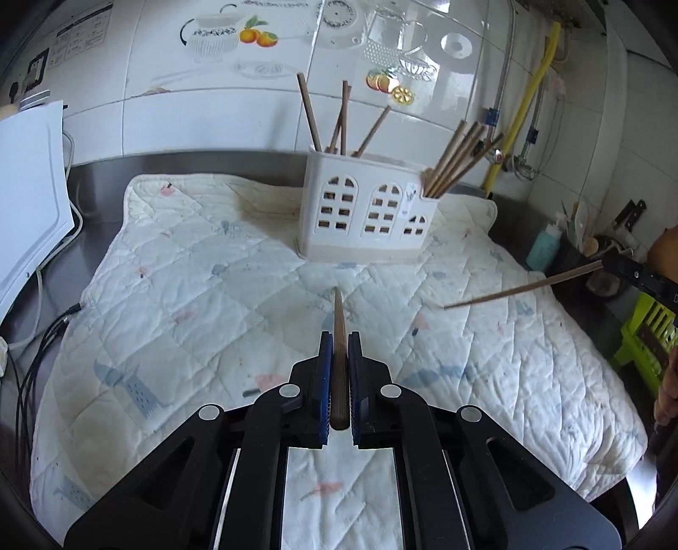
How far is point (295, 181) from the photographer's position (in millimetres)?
422

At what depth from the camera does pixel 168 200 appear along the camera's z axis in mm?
355

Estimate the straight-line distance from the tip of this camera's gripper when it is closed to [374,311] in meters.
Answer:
0.162

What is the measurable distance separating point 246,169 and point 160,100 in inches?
8.40

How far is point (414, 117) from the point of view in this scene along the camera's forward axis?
42.0 centimetres

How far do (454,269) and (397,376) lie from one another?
25.6cm

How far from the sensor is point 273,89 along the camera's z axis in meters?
0.338

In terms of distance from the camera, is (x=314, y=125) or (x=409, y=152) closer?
(x=314, y=125)

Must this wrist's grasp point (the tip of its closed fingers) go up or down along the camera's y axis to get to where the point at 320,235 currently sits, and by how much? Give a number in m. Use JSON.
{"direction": "up", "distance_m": 0.084}

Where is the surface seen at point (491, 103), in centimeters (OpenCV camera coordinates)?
(33.6, -38.0, 42.0)

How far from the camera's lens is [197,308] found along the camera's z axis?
23.5cm

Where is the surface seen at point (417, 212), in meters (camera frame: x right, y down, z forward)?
(0.106, -0.086, 0.349)

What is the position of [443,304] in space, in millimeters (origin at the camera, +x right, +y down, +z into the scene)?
(133, 41, 323)

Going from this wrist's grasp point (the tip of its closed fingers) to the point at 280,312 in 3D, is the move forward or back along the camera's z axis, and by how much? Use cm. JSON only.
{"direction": "forward", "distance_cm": 12.8}

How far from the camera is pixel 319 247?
0.346 metres

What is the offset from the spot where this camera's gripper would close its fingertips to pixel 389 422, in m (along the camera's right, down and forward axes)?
(0.015, 0.010, -0.062)

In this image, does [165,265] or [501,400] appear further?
[165,265]

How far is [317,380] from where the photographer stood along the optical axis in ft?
0.283

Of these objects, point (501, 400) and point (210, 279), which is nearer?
point (501, 400)

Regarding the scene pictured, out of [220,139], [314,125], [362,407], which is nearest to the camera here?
[362,407]

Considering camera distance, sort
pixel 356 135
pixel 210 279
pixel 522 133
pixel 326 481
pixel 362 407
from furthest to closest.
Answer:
pixel 522 133, pixel 356 135, pixel 210 279, pixel 326 481, pixel 362 407

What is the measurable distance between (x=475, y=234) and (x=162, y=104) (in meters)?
0.706

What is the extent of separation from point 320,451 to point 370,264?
0.263 m

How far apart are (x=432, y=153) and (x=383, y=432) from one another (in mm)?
534

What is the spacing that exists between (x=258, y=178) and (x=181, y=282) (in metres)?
0.226

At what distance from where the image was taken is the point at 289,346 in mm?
226

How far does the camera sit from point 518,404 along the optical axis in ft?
0.667
